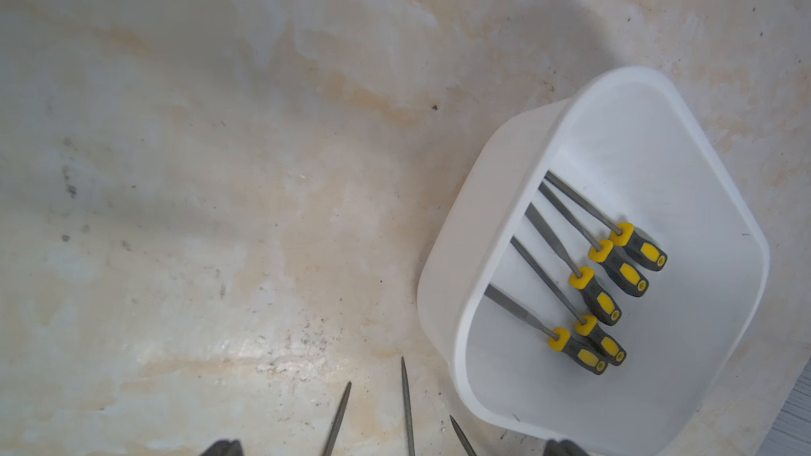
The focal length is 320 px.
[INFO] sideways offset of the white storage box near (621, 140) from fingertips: 5.3 in right
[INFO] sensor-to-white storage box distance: 7.1 in
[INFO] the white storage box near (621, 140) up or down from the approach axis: up
